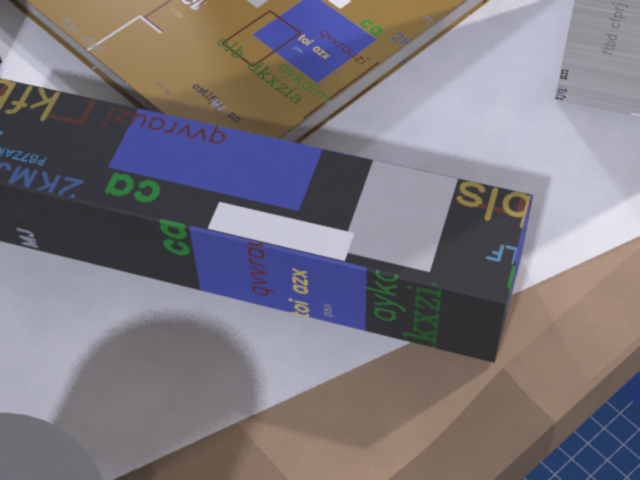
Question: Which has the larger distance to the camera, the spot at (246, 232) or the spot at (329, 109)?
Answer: The spot at (329, 109)

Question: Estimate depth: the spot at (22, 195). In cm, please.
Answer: 40.0 cm

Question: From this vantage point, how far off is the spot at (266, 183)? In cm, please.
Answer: 39.5 cm

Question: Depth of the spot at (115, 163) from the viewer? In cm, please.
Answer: 40.2 cm

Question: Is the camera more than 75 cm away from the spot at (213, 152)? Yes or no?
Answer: No

